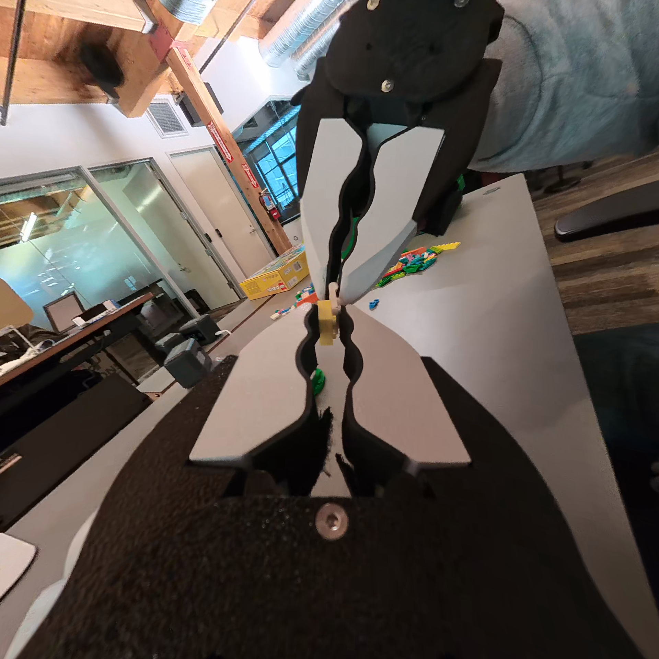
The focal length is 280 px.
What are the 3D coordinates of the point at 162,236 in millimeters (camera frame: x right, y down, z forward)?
(-2788, -1544, 4616)

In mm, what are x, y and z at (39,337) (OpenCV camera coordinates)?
(-1540, 43, 1471)

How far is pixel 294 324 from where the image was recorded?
0.110 meters

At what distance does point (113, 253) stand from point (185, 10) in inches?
101.67

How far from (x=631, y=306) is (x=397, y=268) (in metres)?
1.226

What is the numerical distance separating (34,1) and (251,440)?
397.5cm

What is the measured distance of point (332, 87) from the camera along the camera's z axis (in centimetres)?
14.0

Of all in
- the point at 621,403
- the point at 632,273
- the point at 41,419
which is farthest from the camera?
the point at 41,419

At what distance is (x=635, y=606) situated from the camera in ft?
0.318

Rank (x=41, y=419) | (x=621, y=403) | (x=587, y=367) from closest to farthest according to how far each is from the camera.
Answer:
1. (x=621, y=403)
2. (x=587, y=367)
3. (x=41, y=419)

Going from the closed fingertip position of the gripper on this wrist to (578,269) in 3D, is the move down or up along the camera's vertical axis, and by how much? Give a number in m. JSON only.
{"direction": "up", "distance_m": 0.291}

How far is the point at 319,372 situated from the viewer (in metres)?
0.308

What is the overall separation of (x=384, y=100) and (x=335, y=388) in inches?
8.96

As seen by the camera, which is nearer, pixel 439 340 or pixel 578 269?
pixel 439 340

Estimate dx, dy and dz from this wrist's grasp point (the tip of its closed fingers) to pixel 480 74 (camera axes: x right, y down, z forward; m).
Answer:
(0.065, -0.101, -0.024)

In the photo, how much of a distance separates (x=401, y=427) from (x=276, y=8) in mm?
6371

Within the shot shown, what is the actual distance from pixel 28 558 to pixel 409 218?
456 millimetres

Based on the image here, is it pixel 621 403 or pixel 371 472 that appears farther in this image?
pixel 621 403

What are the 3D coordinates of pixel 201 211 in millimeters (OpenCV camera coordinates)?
(-2069, -1903, 4463)

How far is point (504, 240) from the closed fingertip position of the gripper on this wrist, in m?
0.365

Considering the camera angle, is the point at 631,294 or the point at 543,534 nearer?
the point at 543,534

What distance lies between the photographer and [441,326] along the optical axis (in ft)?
0.942

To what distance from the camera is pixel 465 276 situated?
0.354 meters

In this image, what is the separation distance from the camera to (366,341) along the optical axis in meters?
0.101

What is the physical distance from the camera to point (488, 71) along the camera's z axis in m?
0.119

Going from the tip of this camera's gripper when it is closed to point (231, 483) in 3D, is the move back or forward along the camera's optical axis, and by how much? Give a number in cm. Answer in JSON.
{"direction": "back", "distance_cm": 8.4}

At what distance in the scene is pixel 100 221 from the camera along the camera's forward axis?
3.447 metres
